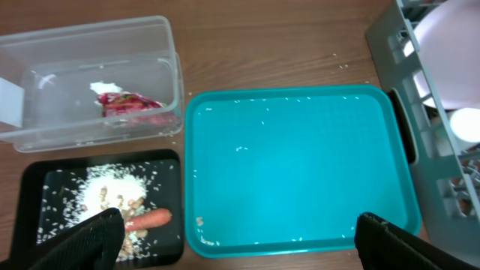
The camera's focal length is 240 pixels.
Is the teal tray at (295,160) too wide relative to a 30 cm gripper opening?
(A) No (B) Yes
(B)
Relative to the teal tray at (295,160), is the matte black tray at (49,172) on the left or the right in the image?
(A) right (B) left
(B)
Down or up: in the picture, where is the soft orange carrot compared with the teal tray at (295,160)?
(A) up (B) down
(B)
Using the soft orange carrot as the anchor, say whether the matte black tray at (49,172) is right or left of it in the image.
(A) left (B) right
(A)
